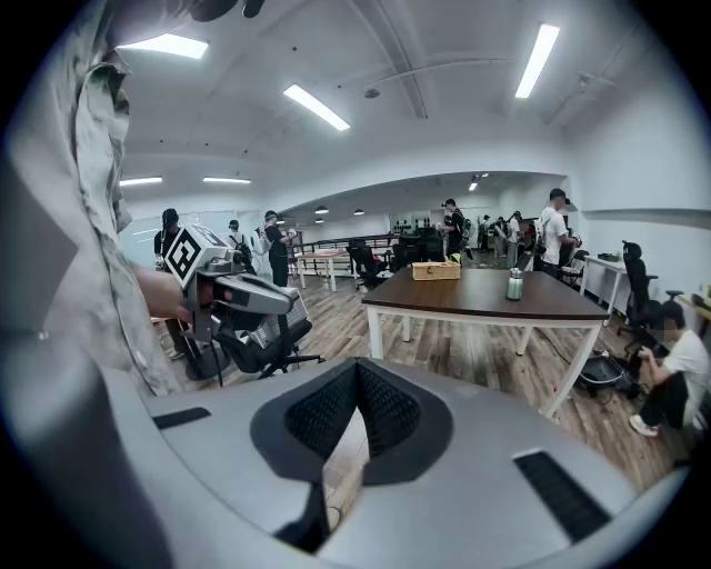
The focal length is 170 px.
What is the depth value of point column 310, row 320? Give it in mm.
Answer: Approximately 2346 millimetres
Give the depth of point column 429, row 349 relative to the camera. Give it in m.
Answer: Approximately 1.510 metres
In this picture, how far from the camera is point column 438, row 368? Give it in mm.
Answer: Approximately 1259 millimetres
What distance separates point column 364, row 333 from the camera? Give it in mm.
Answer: Approximately 1922 millimetres
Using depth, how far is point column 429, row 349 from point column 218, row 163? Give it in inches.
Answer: Approximately 241.0 inches
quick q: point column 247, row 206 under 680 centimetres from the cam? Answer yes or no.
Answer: Yes
